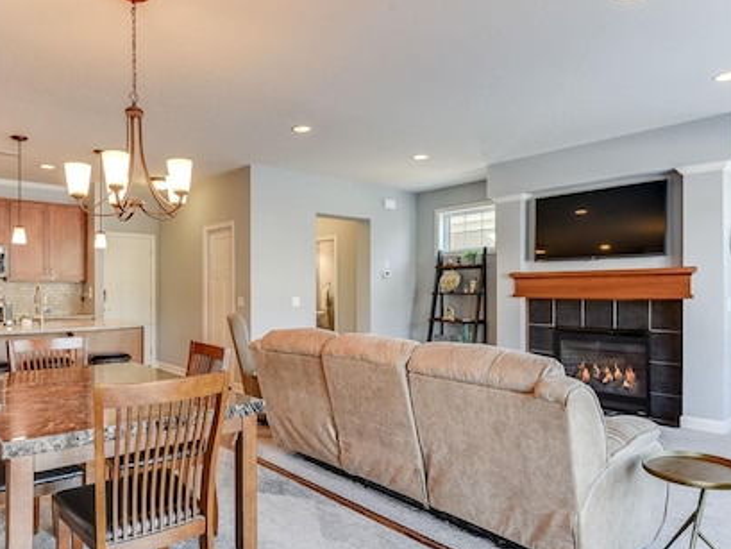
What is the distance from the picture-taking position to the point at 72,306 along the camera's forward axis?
22.8ft

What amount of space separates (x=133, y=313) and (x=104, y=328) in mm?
3041

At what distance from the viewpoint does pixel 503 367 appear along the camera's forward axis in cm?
241

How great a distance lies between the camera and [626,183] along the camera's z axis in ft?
18.6

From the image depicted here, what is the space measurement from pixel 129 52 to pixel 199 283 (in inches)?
160

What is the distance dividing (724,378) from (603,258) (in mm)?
1428

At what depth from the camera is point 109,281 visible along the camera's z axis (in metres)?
7.37

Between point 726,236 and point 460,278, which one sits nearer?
point 726,236

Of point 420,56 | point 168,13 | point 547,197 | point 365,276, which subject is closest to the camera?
point 168,13

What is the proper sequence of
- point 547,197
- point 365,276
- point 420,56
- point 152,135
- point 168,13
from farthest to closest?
point 365,276, point 547,197, point 152,135, point 420,56, point 168,13

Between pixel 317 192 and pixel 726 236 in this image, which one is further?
pixel 317 192

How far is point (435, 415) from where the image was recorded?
8.76ft

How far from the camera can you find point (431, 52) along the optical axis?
3.39 metres

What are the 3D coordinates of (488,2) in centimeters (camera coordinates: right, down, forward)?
(59, -134, 285)

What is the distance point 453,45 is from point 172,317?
554 centimetres

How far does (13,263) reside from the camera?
6356mm

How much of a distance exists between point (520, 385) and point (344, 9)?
201 cm

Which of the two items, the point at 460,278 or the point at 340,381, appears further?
the point at 460,278

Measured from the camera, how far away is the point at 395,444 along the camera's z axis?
2.92 metres

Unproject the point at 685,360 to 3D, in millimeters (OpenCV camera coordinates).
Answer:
(2760, 763, 5176)

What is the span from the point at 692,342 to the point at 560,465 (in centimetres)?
351

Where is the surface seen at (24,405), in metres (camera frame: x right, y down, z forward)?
(-1.35, 0.51, 1.96)

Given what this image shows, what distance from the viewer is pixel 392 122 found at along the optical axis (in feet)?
15.6
